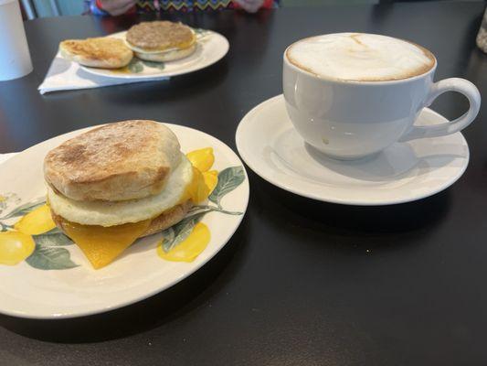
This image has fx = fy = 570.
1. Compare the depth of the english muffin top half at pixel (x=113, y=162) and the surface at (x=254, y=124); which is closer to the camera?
english muffin top half at pixel (x=113, y=162)
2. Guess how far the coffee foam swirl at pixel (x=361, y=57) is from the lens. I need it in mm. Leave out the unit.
395
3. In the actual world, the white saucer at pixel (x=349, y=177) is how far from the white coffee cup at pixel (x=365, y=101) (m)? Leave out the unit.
0.06
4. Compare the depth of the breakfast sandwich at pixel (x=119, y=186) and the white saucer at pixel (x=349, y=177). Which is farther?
white saucer
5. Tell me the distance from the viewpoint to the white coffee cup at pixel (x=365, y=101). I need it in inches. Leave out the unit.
15
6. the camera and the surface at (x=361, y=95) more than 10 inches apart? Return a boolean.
true
